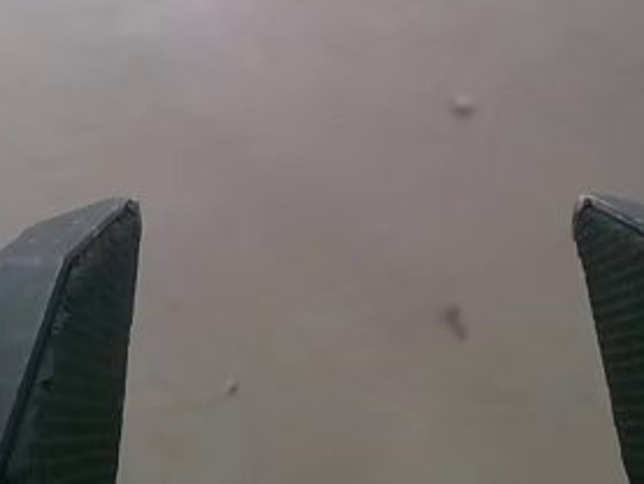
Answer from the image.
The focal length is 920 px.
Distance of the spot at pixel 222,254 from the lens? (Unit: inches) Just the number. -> 7.1
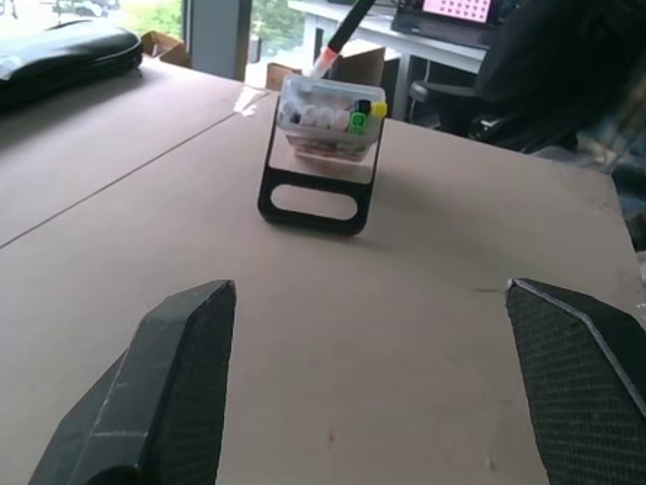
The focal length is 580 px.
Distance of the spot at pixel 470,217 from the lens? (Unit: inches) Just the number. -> 17.4
